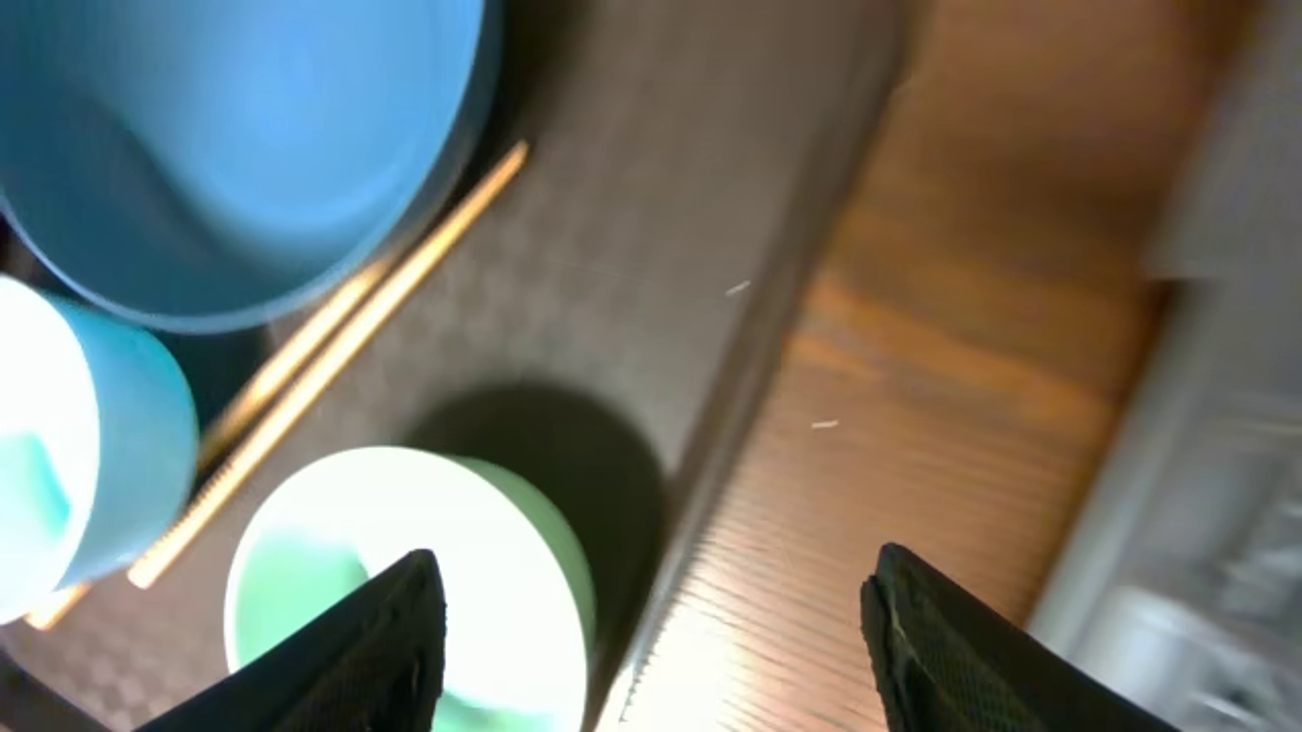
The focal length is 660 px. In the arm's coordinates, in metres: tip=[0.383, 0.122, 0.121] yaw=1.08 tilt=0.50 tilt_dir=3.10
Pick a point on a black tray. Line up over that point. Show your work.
Black tray: at (572, 358)
Spot straight below the gripper: (735, 476)
Error right in the picture ~ -0.056 m
Error up in the picture ~ 0.039 m
Picture right, in the arm's axes = (cos(yaw), sin(yaw)) = (cos(1.08), sin(1.08)) = (0.471, 0.882)
Picture up, in the arm's axes = (-sin(yaw), cos(yaw)) = (-0.882, 0.471)
Move = error right * picture right + error up * picture up = -0.056 * (0.471, 0.882) + 0.039 * (-0.882, 0.471) = (-0.061, -0.031) m
Target = tip + move = (0.383, 0.122) + (-0.061, -0.031) = (0.322, 0.091) m
Distance to move = sqrt((-0.061)**2 + (-0.031)**2) = 0.068 m
Lined up already (within 0.02 m)? 0.068 >= 0.02, so no
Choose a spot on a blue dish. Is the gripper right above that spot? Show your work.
Blue dish: at (241, 133)
Spot straight below the gripper: (735, 476)
Error right in the picture ~ -0.194 m
Error up in the picture ~ 0.129 m
Picture right, in the arm's axes = (cos(yaw), sin(yaw)) = (cos(1.08), sin(1.08)) = (0.471, 0.882)
Picture up, in the arm's axes = (-sin(yaw), cos(yaw)) = (-0.882, 0.471)
Move = error right * picture right + error up * picture up = -0.194 * (0.471, 0.882) + 0.129 * (-0.882, 0.471) = (-0.205, -0.110) m
Target = tip + move = (0.383, 0.122) + (-0.205, -0.110) = (0.178, 0.012) m
Distance to move = sqrt((-0.205)**2 + (-0.110)**2) = 0.233 m
Lined up (within 0.02 m)? 0.233 >= 0.02, so no
